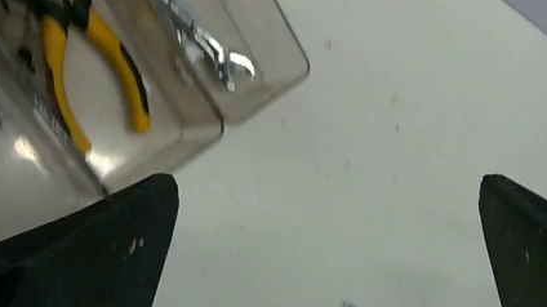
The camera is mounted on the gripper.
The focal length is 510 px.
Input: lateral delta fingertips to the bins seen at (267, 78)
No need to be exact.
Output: 6cm to the left
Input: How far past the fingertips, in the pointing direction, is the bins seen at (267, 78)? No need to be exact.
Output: 20cm
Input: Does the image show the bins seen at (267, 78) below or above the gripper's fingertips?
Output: above
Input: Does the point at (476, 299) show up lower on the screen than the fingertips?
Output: yes
